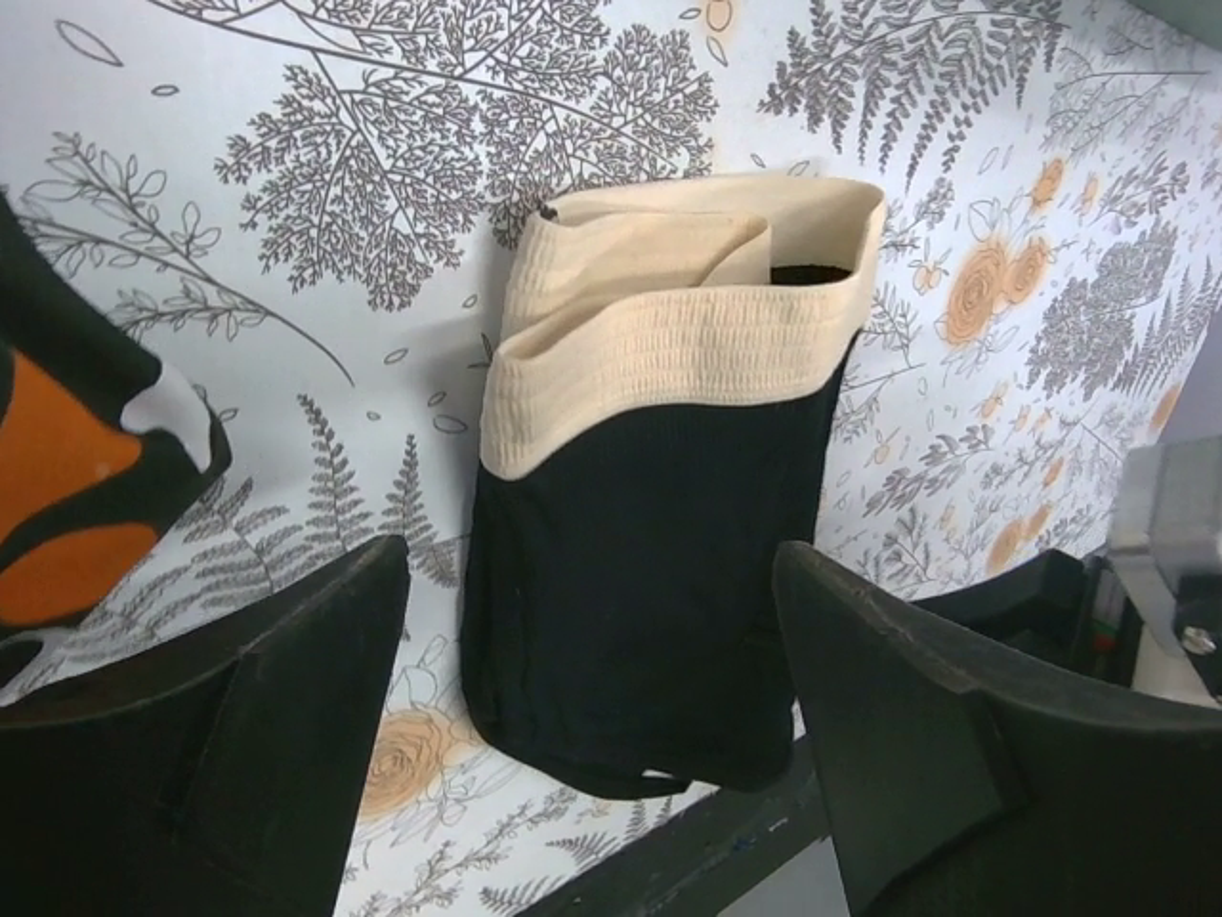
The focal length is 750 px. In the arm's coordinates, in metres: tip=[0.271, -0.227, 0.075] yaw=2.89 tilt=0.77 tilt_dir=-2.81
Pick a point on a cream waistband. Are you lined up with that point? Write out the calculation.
Cream waistband: pixel (642, 304)
Where the gripper would land, going straight down: (472, 471)
Error right in the picture ≈ 0.039 m
Error up in the picture ≈ 0.037 m
Picture right, in the arm's axes = (cos(yaw), sin(yaw)) = (cos(2.89), sin(2.89)) = (-0.969, 0.249)
Picture up, in the arm's axes = (-sin(yaw), cos(yaw)) = (-0.249, -0.969)
Move = error right × picture right + error up × picture up = 0.039 × (-0.969, 0.249) + 0.037 × (-0.249, -0.969) = (-0.047, -0.026) m
New position = tip + move = (0.271, -0.227) + (-0.047, -0.026) = (0.224, -0.253) m
Distance to move = √((-0.047)² + (-0.026)²) = 0.054 m
Lined up (within 0.02 m)? 0.054 ≥ 0.02, so no
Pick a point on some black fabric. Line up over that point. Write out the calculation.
Black fabric: pixel (625, 658)
Where the gripper would land, going straight down: (472, 471)
Error right in the picture ≈ 0.050 m
Error up in the picture ≈ -0.086 m
Picture right, in the arm's axes = (cos(yaw), sin(yaw)) = (cos(2.89), sin(2.89)) = (-0.969, 0.249)
Picture up, in the arm's axes = (-sin(yaw), cos(yaw)) = (-0.249, -0.969)
Move = error right × picture right + error up × picture up = 0.050 × (-0.969, 0.249) + (-0.086) × (-0.249, -0.969) = (-0.027, 0.096) m
New position = tip + move = (0.271, -0.227) + (-0.027, 0.096) = (0.244, -0.131) m
Distance to move = √((-0.027)² + 0.096²) = 0.100 m
Lined up already (within 0.02 m)? 0.100 ≥ 0.02, so no
